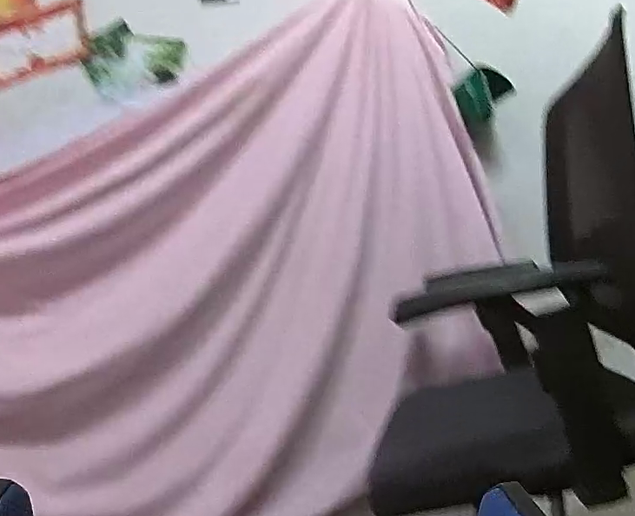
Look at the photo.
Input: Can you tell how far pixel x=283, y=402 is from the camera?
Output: 104.3 centimeters.
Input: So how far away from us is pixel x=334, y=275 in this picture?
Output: 110.8 centimeters.
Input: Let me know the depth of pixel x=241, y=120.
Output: 114.3 centimeters.
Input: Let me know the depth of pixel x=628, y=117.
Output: 55.1 centimeters.
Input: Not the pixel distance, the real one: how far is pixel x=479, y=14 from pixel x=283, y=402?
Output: 116.9 centimeters.
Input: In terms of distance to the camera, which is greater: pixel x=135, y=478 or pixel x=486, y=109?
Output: Pixel x=486, y=109.
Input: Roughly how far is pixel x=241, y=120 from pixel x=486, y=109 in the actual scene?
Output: 54.4 centimeters.
